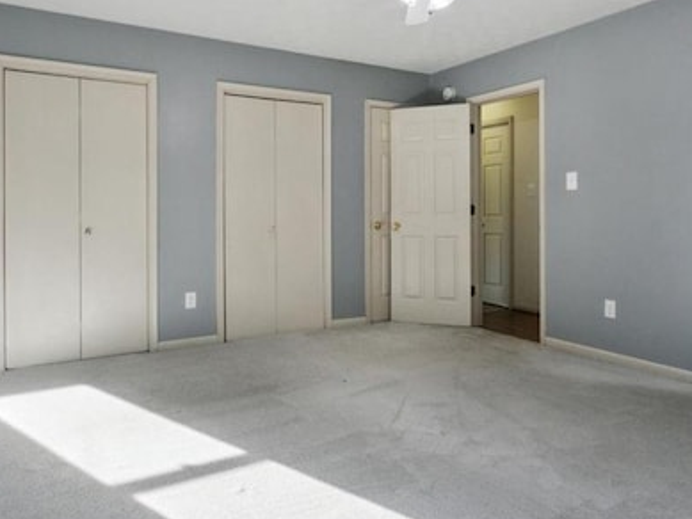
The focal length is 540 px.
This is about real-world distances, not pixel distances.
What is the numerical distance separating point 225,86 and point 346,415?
2.77m

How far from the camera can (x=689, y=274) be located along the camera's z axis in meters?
3.24

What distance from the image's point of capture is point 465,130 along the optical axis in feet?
15.4

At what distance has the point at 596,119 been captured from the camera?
3.70 meters

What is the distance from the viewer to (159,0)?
341 centimetres

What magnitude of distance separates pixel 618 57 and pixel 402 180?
2.06 metres

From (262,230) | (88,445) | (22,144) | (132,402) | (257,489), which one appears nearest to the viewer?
(257,489)

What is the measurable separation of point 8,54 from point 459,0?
2941mm

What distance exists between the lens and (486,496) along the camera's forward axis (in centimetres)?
197

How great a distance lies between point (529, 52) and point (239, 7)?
226 cm

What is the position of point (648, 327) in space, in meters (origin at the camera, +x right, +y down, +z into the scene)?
(1.95, 0.44, 3.48)

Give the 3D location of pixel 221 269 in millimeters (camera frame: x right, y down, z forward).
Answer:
(-979, 66, 4362)

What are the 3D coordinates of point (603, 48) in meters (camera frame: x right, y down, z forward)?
(1.78, -1.46, 3.60)

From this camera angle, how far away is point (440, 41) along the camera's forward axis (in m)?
4.19

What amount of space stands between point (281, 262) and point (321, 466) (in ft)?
8.39

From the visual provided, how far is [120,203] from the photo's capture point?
396 centimetres

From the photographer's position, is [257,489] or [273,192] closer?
[257,489]

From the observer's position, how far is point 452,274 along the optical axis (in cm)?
483

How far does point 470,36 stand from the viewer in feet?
13.2

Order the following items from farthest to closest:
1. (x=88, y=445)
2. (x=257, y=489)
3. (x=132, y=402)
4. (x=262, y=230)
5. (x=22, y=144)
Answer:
(x=262, y=230) → (x=22, y=144) → (x=132, y=402) → (x=88, y=445) → (x=257, y=489)

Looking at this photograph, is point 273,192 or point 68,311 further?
point 273,192

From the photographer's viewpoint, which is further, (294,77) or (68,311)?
(294,77)

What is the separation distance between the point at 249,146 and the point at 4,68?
1.71 meters
